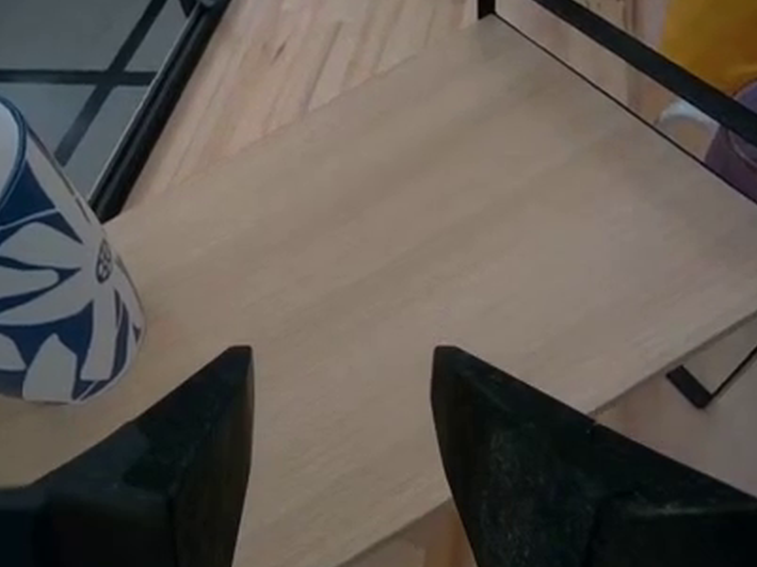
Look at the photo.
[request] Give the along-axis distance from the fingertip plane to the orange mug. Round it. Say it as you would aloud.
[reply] Thirty-three centimetres
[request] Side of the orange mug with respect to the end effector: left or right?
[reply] Right
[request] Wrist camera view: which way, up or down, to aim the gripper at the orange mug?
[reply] Up
